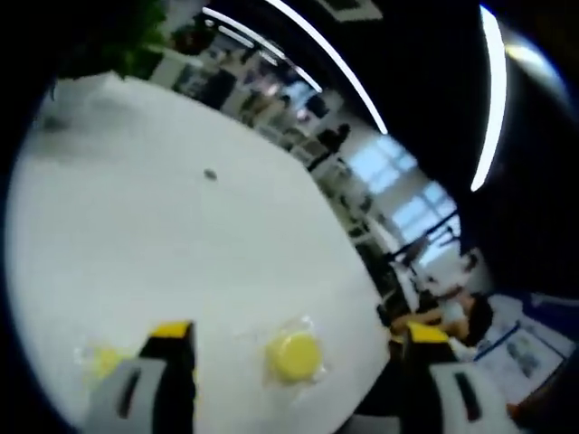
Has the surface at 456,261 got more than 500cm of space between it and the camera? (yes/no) no
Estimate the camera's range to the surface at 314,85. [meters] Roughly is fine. 4.28
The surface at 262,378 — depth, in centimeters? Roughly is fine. 21
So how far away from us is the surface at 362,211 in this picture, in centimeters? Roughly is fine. 437
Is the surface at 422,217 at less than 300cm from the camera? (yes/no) no
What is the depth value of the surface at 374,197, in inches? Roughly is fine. 171
